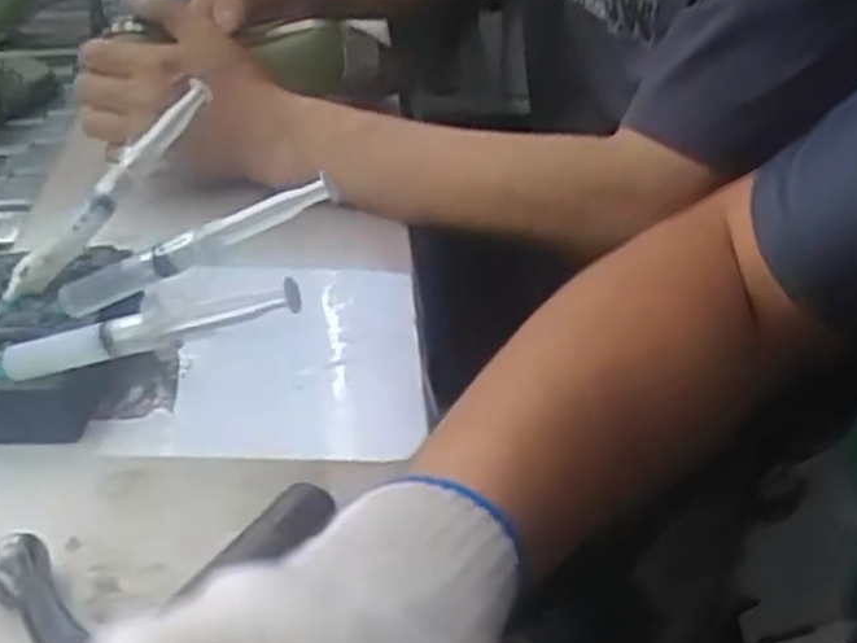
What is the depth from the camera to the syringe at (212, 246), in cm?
47.3
